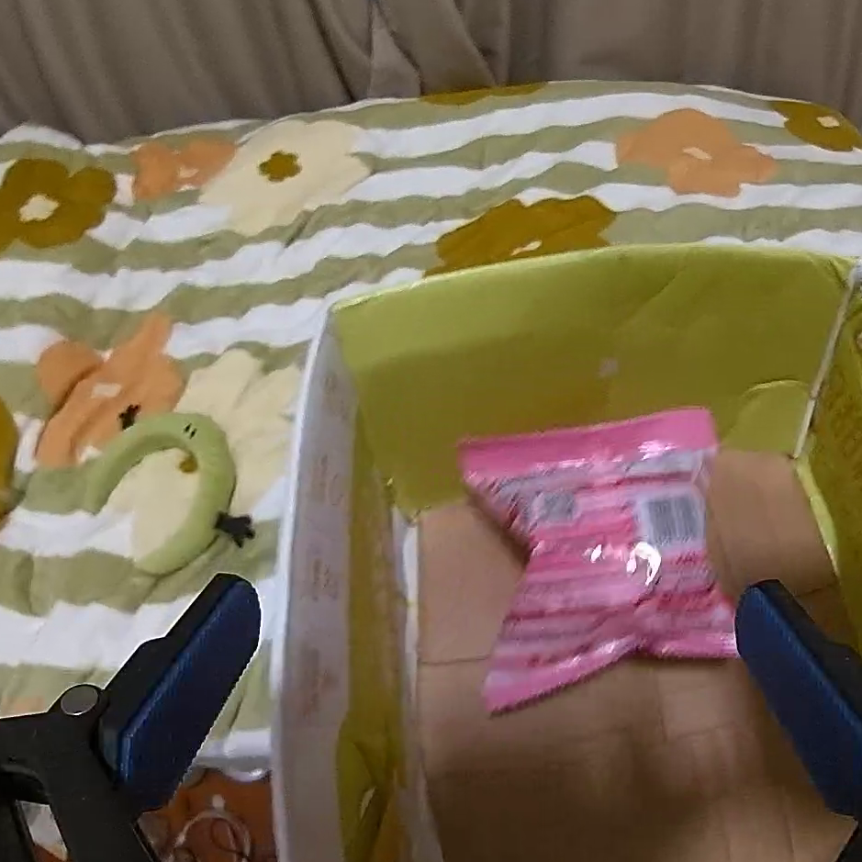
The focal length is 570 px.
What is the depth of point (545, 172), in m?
0.846
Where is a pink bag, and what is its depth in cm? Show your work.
Location: (604, 503)
Opposite edges: (585, 427), (610, 665)
Apparent span = √((610 - 585)² + (665 - 427)²) = 239 px
Real span ≈ 11.4 cm
Distance = focal length · real span / apparent span = 570 · 11.4 / 239 = 27.2 cm
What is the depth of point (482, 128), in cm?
91.4
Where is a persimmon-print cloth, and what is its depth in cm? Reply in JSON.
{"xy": [95, 292], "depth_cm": 66.6}
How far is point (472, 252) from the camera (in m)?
0.736
